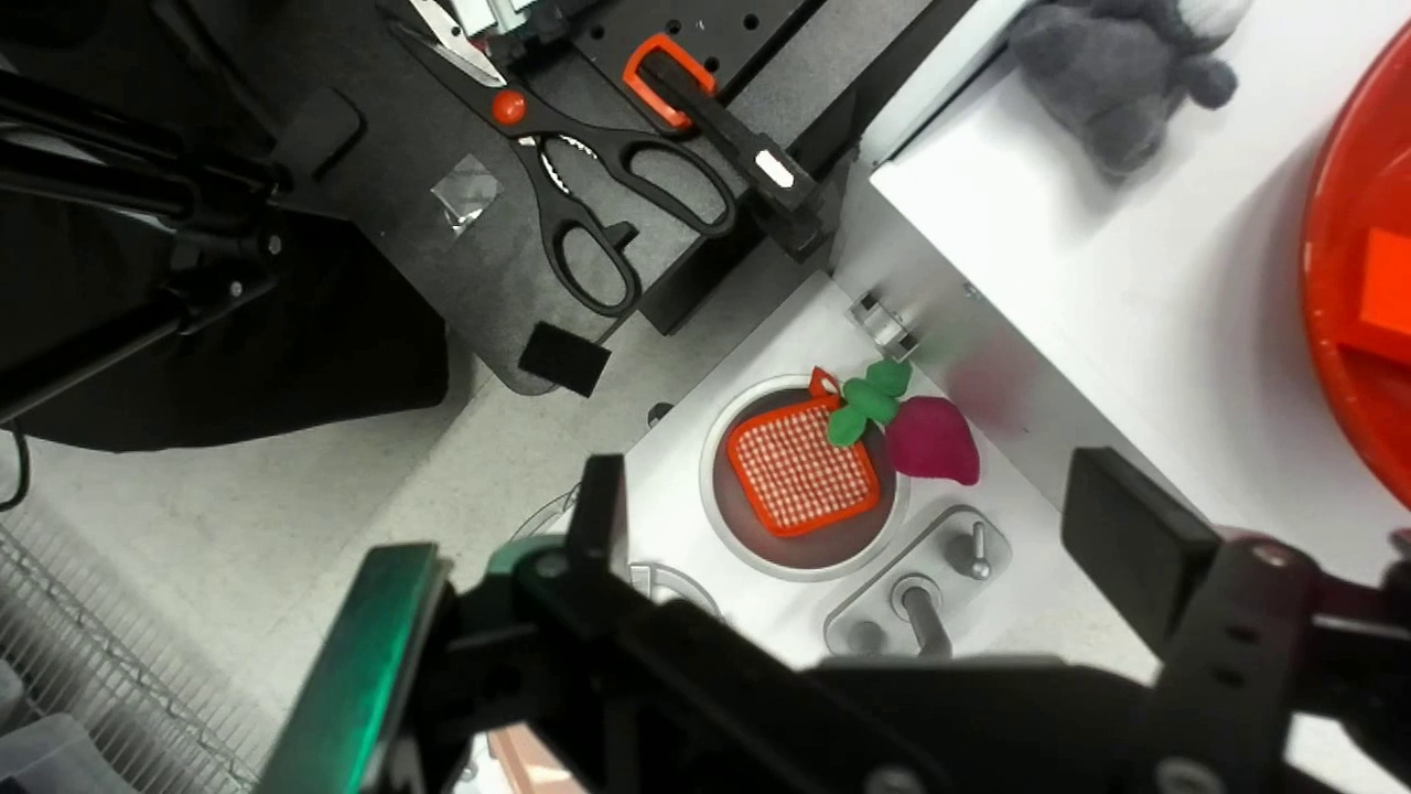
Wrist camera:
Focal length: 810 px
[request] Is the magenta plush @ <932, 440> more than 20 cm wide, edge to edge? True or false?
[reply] false
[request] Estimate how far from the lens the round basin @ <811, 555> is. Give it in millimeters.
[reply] 635 mm
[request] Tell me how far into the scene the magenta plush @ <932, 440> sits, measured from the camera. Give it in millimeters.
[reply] 591 mm
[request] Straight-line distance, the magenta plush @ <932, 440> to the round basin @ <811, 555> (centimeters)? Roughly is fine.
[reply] 13 cm
